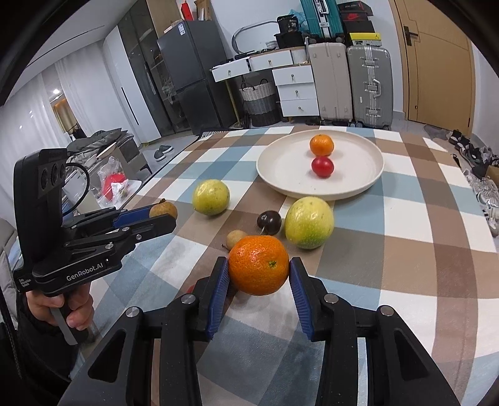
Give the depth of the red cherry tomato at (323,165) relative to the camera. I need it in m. 0.247
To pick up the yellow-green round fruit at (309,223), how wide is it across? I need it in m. 0.045
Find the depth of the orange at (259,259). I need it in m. 0.110
